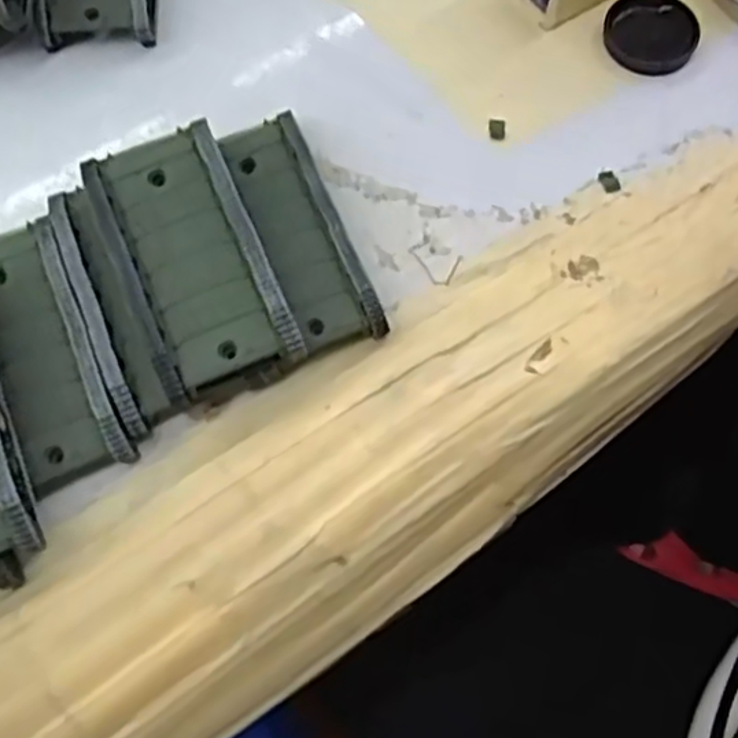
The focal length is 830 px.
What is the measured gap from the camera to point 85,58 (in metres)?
0.33

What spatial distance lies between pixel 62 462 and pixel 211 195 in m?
0.10

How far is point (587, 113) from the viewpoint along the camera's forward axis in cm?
30.5

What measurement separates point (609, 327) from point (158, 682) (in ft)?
0.58

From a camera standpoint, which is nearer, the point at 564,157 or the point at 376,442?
the point at 376,442

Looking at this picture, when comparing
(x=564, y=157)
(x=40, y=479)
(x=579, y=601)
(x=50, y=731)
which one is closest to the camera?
(x=50, y=731)

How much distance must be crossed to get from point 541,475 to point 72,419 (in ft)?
0.48

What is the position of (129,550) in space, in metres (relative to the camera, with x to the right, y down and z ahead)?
(-0.069, 0.053, 0.247)

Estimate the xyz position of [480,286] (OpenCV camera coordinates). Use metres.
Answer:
(0.039, -0.028, 0.280)

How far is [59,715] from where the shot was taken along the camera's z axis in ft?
0.77

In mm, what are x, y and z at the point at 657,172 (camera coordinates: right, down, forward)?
(106, -72, 294)

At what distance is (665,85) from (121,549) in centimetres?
25.2

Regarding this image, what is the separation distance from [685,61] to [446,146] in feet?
0.32

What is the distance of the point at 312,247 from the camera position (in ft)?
0.91

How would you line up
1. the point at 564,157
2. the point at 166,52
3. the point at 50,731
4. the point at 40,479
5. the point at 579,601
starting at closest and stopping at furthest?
the point at 50,731 < the point at 40,479 < the point at 564,157 < the point at 166,52 < the point at 579,601

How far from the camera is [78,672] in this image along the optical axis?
0.24 meters

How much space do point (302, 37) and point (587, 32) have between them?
0.372 ft

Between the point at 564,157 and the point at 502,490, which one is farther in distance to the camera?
the point at 564,157

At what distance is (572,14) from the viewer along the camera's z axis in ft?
1.06

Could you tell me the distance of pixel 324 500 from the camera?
0.813 ft

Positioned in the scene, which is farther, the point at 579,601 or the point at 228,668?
the point at 579,601

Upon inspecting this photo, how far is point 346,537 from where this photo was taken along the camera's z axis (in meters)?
0.24

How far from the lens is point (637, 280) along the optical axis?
0.28 metres
